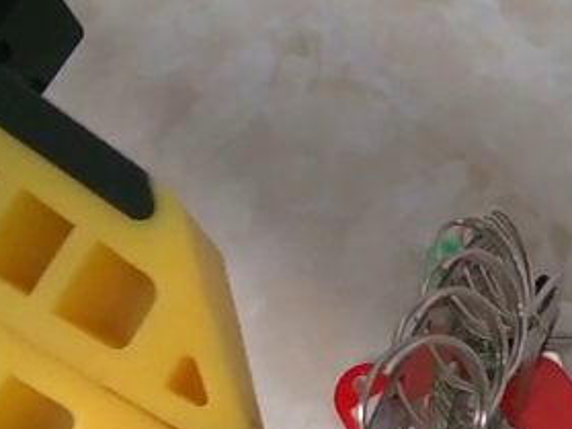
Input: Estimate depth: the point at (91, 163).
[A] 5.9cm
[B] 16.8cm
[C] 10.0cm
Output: [C] 10.0cm
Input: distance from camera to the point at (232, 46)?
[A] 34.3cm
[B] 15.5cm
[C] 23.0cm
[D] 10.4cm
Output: [A] 34.3cm
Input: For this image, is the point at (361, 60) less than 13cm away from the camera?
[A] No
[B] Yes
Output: [A] No
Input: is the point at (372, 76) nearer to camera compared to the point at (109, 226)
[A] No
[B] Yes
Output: [A] No
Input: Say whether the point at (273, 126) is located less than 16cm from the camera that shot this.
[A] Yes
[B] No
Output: [B] No
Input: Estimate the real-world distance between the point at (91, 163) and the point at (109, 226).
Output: 0.8cm
